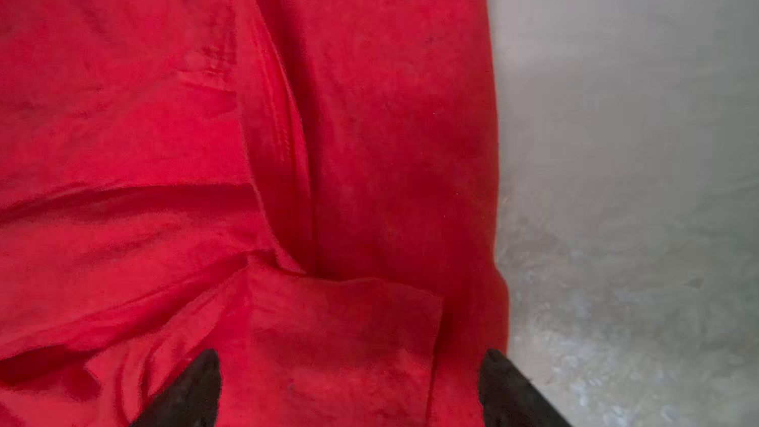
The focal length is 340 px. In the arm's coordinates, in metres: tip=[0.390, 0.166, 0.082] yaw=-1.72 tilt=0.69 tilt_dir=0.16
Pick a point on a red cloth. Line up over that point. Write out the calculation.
Red cloth: pixel (185, 129)
Spot straight below the gripper: (376, 337)
Gap right in the picture ≈ -0.096 m
Gap up in the picture ≈ 0.092 m
Picture right, in the arm's axes = (cos(yaw), sin(yaw)) = (cos(-1.72), sin(-1.72)) = (-0.149, -0.989)
Picture up, in the arm's axes = (-sin(yaw), cos(yaw)) = (0.989, -0.149)
Move = gap right * picture right + gap up * picture up = -0.096 * (-0.149, -0.989) + 0.092 * (0.989, -0.149) = (0.105, 0.081) m
Goal = tip + move = (0.390, 0.166) + (0.105, 0.081) = (0.495, 0.247) m
Length of the move = sqrt(0.105^2 + 0.081^2) = 0.133 m
Lined up to begin with (within 0.02 m)? 0.133 >= 0.02, so no
